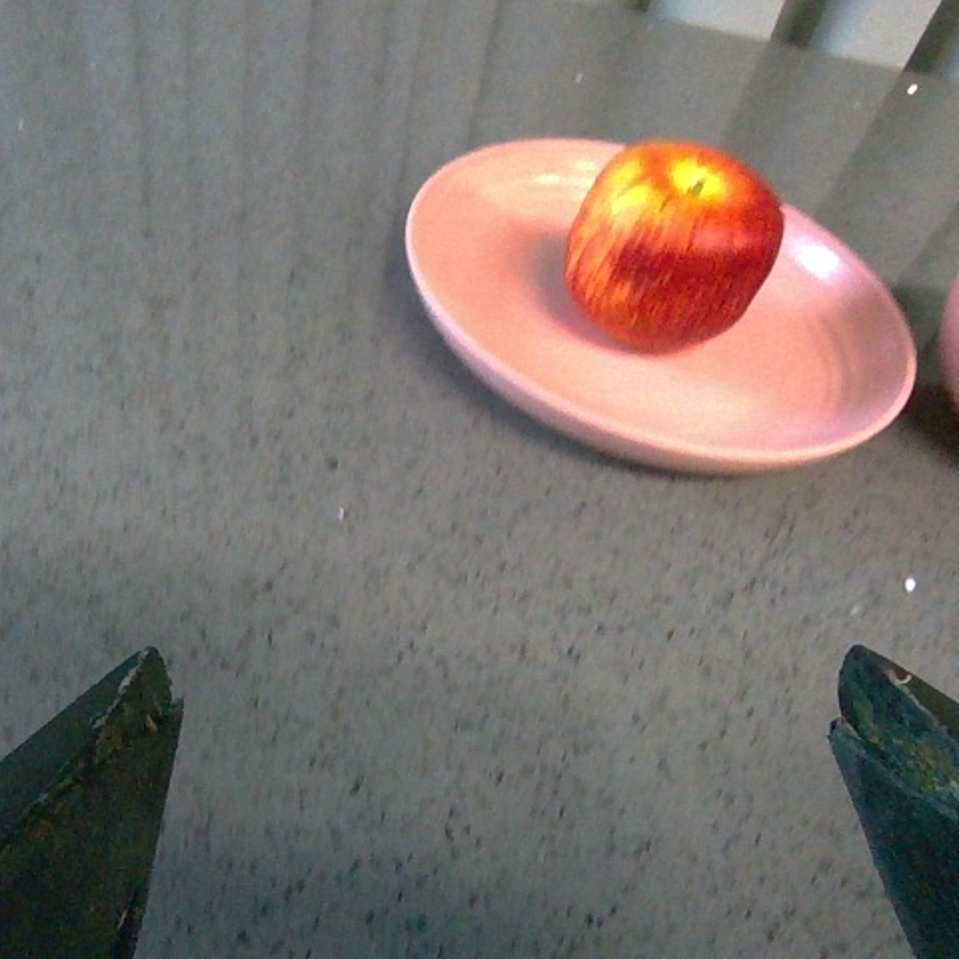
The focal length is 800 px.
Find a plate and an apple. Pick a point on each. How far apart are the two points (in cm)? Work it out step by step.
Plate: at (808, 378), depth ≈ 30.6 cm
Apple: at (674, 238), depth ≈ 25.6 cm
Gap in the image plane ≈ 7.8 cm
Depth gap = 30.6 - 25.6 = 5.0 cm
Straight-line distance = sqrt(gap in the image plane^2 + depth gap^2) = sqrt(7.8^2 + 5.0^2) = 9.3 cm
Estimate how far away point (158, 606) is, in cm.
20.8
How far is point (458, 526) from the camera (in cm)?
24.0
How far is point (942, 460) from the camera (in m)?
0.299
